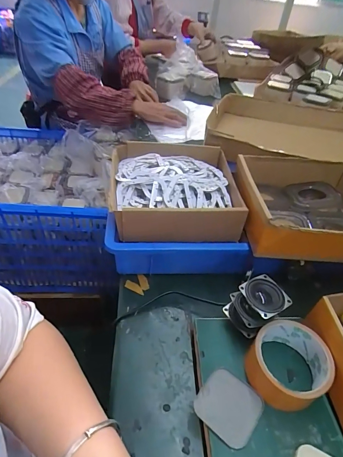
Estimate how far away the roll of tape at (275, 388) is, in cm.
34.9
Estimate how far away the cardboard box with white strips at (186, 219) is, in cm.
51.9
